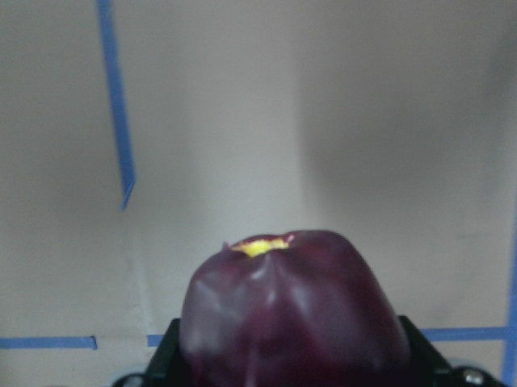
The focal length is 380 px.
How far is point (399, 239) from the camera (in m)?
0.290
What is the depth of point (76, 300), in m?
0.323
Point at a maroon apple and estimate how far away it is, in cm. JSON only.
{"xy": [287, 310], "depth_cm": 12.3}
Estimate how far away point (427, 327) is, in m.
0.306
